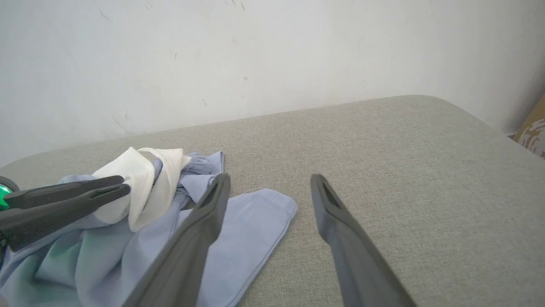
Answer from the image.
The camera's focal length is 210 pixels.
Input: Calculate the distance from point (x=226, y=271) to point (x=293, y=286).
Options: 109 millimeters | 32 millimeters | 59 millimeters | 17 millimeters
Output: 59 millimeters
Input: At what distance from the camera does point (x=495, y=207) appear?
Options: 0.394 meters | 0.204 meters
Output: 0.204 meters
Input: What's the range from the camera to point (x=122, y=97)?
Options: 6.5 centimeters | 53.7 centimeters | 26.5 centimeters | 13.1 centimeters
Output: 53.7 centimeters
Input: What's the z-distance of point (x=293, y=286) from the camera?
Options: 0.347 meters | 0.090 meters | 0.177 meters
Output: 0.177 meters
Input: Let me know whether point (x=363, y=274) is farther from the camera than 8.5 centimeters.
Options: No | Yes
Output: No
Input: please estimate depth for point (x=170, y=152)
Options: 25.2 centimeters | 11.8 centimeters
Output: 25.2 centimeters
